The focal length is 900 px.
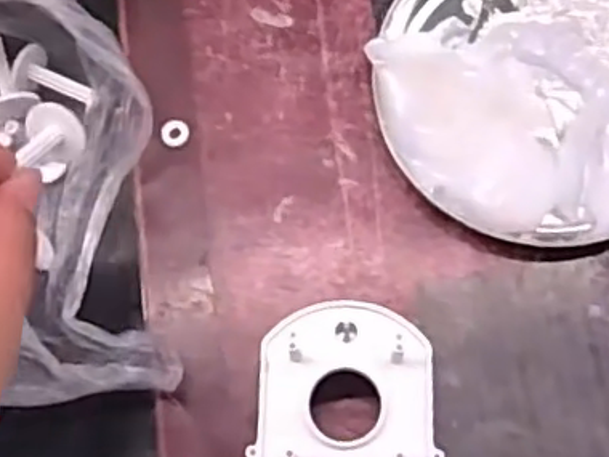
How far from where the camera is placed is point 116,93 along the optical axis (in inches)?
13.45

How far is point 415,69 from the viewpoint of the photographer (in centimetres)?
33.4

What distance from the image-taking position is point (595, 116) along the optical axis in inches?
13.67

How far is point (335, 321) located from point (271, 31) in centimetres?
12.8

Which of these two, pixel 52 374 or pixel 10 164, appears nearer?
pixel 10 164

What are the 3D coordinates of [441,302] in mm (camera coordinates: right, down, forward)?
(51, 27, 334)

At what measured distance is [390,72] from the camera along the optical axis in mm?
339

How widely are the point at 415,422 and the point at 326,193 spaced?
0.098 meters

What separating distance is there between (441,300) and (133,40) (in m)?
0.162

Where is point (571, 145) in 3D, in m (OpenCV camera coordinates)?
(0.101, -0.032, 0.342)

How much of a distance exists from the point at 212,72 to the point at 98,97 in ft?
0.157

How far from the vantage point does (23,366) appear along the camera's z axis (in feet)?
1.038

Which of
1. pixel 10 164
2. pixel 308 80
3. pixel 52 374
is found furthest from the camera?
pixel 308 80

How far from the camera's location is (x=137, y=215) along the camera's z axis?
1.145 ft

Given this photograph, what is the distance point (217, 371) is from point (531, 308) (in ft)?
0.386

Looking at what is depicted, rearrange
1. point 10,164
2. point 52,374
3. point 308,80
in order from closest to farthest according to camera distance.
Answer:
point 10,164 < point 52,374 < point 308,80

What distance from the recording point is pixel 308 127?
14.00 inches

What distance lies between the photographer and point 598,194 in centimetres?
33.8

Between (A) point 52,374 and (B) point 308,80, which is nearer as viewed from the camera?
(A) point 52,374

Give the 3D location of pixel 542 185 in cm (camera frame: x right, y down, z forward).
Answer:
(8.8, -1.6, 33.4)

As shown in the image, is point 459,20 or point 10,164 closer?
point 10,164

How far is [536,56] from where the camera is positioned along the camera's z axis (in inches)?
14.01

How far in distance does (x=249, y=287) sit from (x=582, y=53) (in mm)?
160
